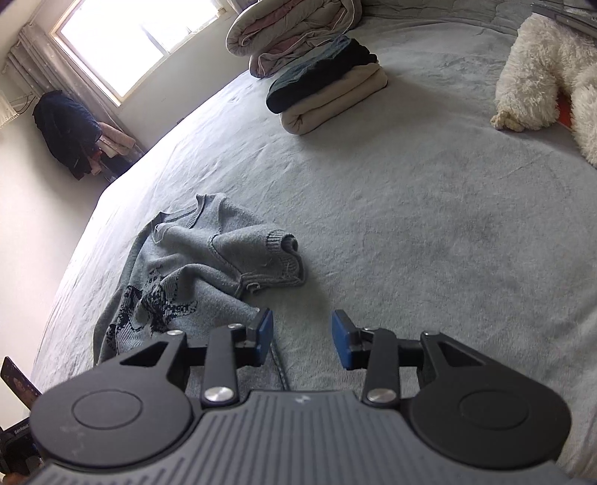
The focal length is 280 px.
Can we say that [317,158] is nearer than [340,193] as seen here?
No

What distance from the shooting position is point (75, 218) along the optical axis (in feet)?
6.136

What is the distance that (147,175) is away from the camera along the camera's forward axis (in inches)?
39.00

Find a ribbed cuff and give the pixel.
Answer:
(282, 243)

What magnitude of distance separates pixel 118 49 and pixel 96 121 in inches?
30.19

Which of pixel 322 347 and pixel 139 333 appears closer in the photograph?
pixel 322 347

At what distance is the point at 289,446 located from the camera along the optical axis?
0.042 meters

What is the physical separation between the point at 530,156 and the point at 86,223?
280.9 centimetres

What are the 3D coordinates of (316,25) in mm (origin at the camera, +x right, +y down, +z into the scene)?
(56, -777, 739)

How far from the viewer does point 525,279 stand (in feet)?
0.439

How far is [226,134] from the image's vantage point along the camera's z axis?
25.37 inches

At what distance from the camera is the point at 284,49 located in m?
0.795

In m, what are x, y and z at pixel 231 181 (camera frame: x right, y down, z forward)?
(-0.117, -0.111, 0.450)

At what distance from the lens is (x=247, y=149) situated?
496 millimetres

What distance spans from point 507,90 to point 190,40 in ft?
8.453

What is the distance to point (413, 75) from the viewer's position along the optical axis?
34.1 cm

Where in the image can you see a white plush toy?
(541, 71)

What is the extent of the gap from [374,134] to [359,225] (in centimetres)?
14.2

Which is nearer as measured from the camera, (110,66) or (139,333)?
(139,333)
